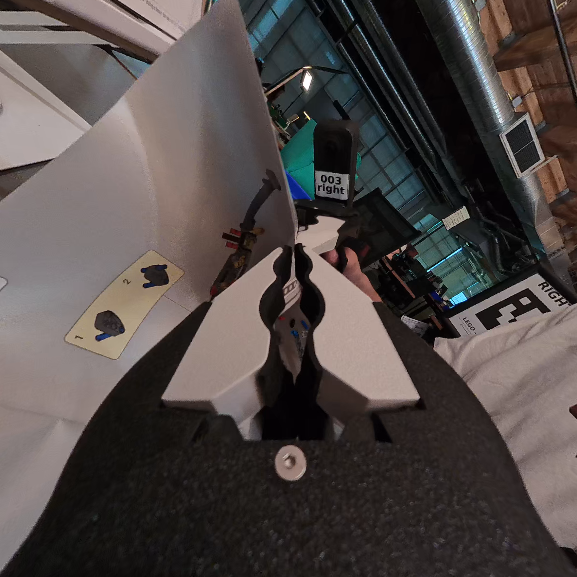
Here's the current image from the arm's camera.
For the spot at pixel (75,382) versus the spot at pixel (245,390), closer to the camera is the spot at pixel (245,390).
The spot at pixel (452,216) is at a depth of 3.57 metres.
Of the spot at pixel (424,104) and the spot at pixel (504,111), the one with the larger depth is the spot at pixel (424,104).
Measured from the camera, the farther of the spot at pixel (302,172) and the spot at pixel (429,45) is the spot at pixel (429,45).
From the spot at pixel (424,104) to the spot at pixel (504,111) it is 2.04 metres.
